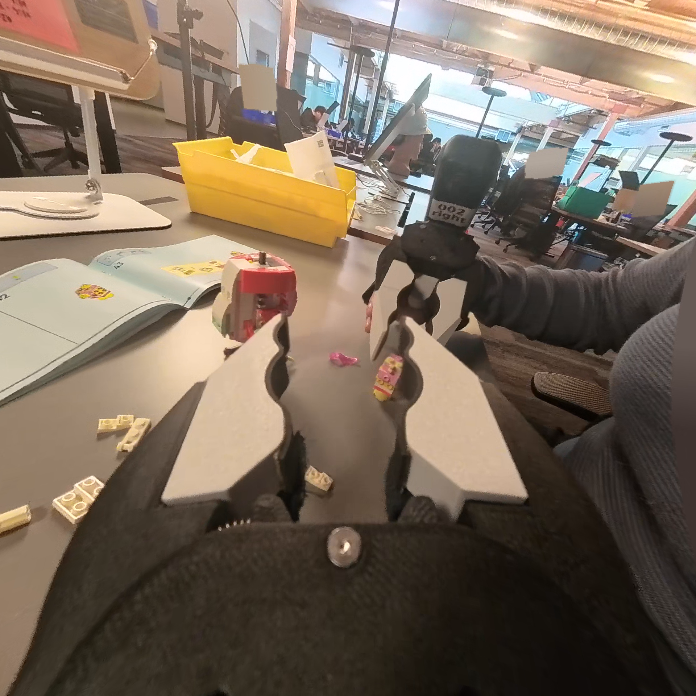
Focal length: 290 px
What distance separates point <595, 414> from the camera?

Approximately 43.3 cm.

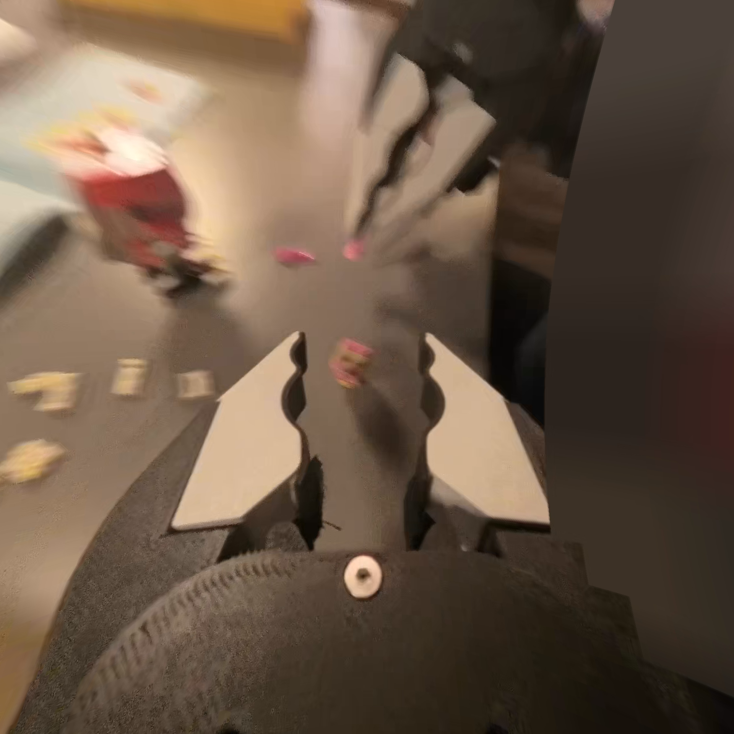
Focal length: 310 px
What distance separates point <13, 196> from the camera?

Approximately 21.7 cm.

